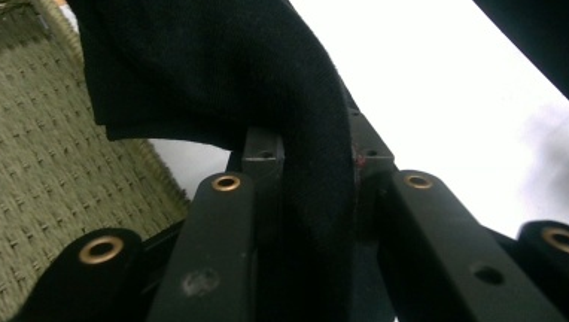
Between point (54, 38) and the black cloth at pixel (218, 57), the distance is 10.6 in.
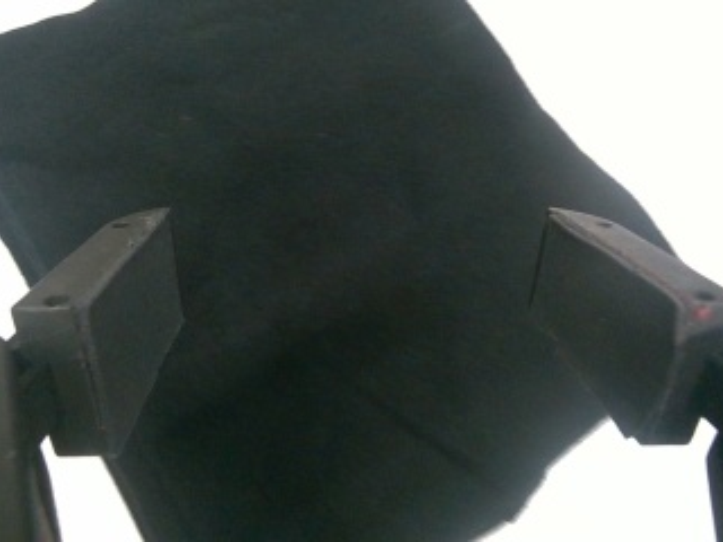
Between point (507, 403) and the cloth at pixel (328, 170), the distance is 3.2 in.
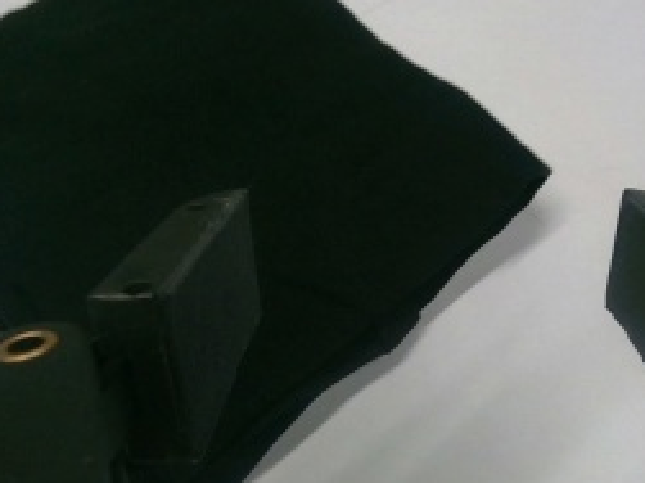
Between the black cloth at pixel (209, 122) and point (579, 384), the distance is 5.9 in.
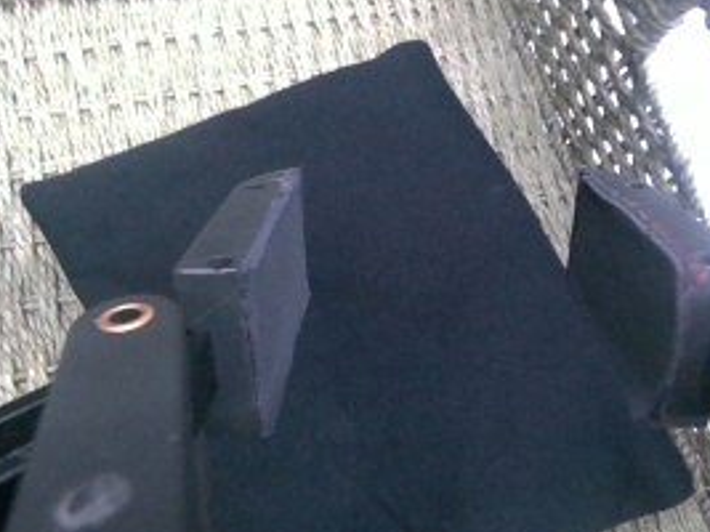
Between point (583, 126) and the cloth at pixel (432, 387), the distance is 4.7 in.
